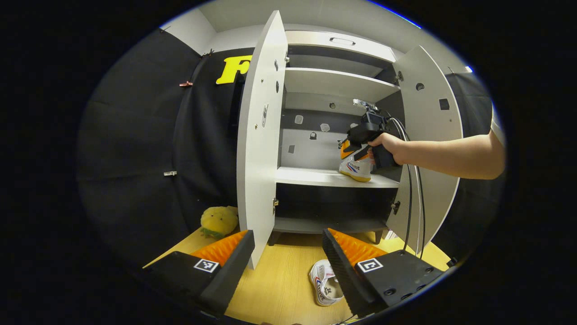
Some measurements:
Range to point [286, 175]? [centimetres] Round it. The depth of point [286, 175] is 51cm.
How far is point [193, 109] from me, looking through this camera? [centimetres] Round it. From where the picture was taken, point [193, 109] is about 79cm away.
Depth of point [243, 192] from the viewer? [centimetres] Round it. The distance between the lens and point [243, 192] is 21cm.
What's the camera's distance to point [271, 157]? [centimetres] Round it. From the lens, point [271, 157] is about 36cm away.
